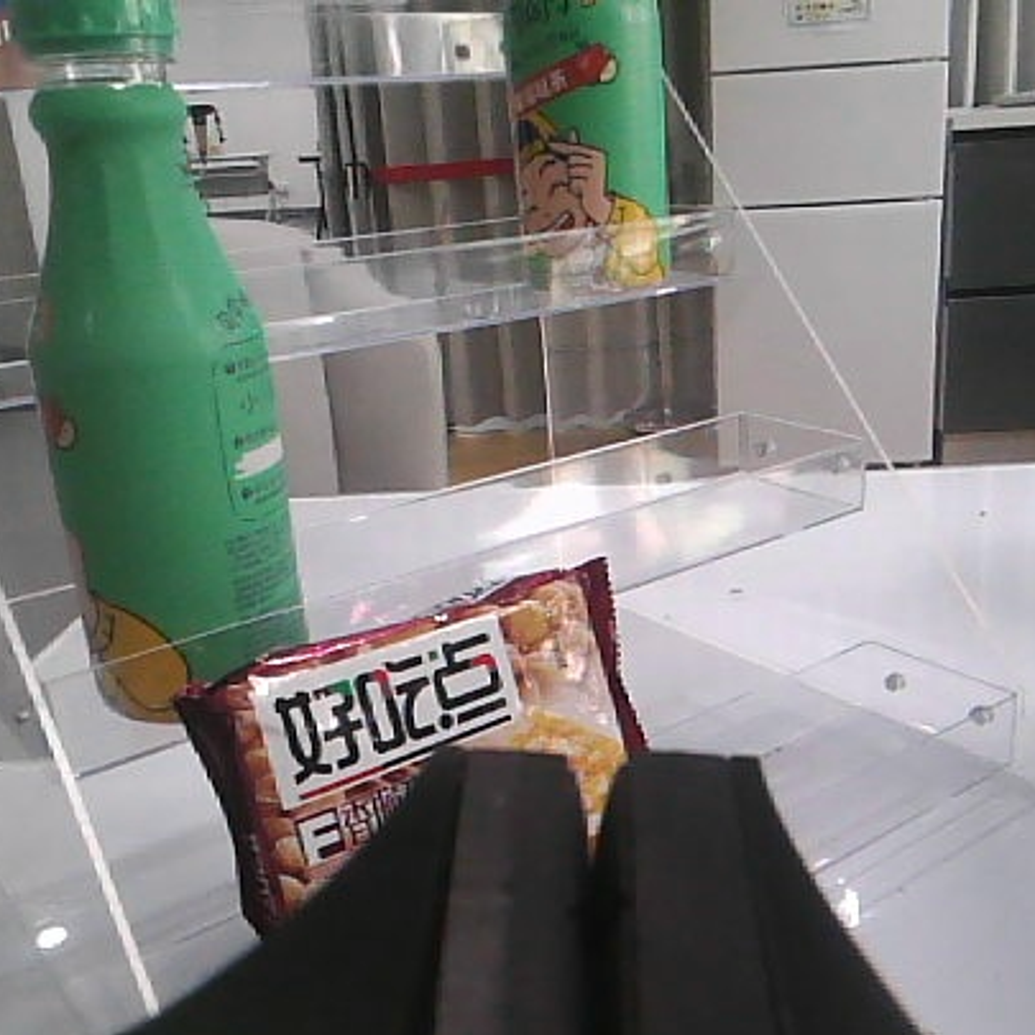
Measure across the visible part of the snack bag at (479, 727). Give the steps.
Real size ≈ 13.0 cm
Edges: (223, 806), (619, 685)
Size in the image = √((619 − 223)² + (806 − 685)²) = 414 px
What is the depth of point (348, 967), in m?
0.078
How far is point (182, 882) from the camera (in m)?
0.479
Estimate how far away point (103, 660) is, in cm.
37.5
